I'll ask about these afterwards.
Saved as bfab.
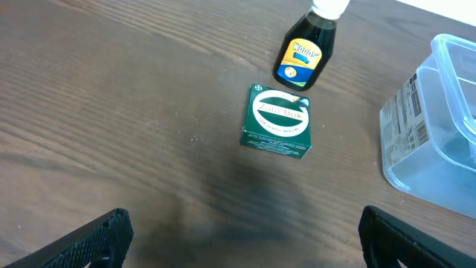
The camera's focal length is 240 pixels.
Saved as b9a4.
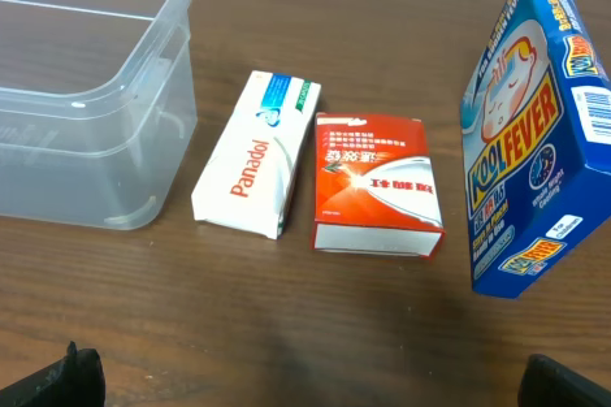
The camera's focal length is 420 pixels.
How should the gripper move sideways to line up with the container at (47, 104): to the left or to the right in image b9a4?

Left.

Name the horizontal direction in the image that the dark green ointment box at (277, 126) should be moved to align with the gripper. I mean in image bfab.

Left.

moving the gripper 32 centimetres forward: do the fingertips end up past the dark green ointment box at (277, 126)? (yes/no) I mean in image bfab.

Yes.

